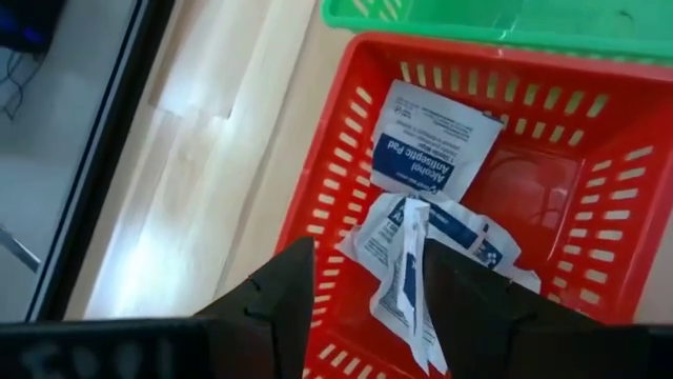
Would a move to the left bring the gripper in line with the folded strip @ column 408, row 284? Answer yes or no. No.
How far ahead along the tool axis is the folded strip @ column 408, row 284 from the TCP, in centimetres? The forward distance from the fingertips along the approach axis to the folded strip @ column 408, row 284 is 2.3 centimetres.
